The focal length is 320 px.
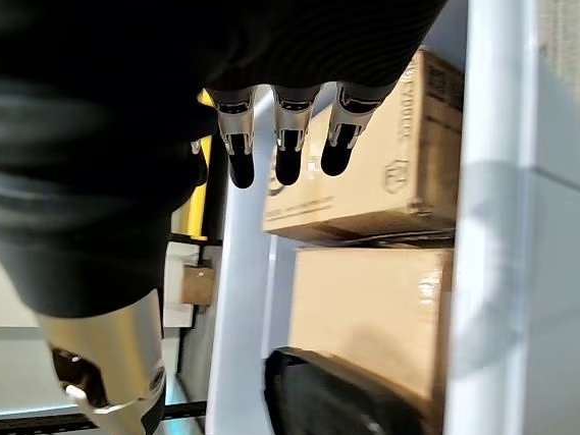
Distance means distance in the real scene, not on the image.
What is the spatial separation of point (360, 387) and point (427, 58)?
0.276m

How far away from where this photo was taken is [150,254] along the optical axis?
0.206 ft

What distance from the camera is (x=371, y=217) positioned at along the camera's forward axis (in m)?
0.295

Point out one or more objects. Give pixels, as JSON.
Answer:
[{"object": "cardboard boxes", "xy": [370, 281]}]

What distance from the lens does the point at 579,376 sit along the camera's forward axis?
296 mm

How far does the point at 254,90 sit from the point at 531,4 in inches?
5.99

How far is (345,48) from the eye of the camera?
7.6 cm

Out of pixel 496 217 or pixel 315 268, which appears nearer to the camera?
pixel 496 217

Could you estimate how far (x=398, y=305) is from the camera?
292mm

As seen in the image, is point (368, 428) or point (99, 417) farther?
point (368, 428)

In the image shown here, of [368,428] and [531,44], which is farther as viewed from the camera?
[368,428]

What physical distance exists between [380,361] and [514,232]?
0.188 meters

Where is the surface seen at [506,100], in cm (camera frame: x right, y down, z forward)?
(10.7, -5.8, 17.0)

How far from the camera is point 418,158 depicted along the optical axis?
26.0cm

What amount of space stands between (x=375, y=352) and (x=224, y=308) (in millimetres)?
247

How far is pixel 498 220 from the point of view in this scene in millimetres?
165

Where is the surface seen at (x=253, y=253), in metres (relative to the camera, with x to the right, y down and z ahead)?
(-0.056, 0.055, 0.483)

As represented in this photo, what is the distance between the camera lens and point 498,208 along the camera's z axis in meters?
0.166
